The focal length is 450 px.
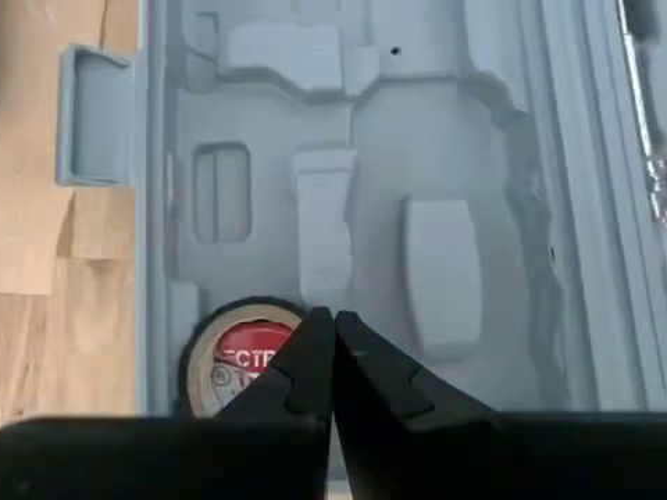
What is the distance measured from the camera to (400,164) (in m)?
0.148

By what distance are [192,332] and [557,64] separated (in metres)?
0.132

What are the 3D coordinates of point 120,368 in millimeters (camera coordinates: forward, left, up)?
(143, 71, -39)

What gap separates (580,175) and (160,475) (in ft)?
0.444

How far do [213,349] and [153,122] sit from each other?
0.067 metres

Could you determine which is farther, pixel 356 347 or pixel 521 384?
pixel 521 384

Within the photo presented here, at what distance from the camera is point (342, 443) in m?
0.088

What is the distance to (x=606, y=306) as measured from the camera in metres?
0.128

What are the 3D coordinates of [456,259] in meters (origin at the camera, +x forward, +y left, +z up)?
(0.139, -0.037, -0.003)

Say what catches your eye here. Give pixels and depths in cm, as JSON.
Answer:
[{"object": "matt grey-blue moulded plastic case", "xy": [402, 209], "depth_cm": 14.6}]

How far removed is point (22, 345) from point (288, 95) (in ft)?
0.404

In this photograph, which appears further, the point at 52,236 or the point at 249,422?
the point at 52,236

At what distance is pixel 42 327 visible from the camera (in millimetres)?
144

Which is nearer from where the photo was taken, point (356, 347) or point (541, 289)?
point (356, 347)

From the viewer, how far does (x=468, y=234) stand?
14.1 cm

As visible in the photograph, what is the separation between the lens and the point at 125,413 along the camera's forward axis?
0.141 m

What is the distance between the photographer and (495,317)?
0.140 m

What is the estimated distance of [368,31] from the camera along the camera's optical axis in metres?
0.151
